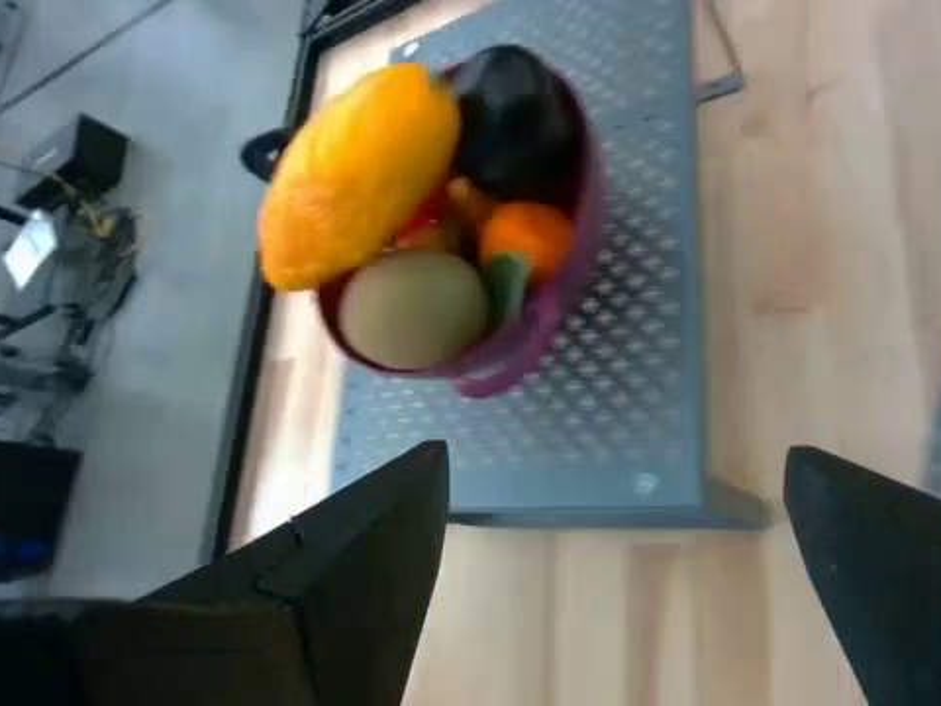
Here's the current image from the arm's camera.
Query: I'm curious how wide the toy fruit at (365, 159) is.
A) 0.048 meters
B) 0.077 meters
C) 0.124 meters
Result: A
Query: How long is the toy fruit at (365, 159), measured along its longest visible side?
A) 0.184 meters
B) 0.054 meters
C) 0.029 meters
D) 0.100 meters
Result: D
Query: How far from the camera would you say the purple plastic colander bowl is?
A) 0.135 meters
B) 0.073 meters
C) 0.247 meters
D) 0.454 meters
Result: C
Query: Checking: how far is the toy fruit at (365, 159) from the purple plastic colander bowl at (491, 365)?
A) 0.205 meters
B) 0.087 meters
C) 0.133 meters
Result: B
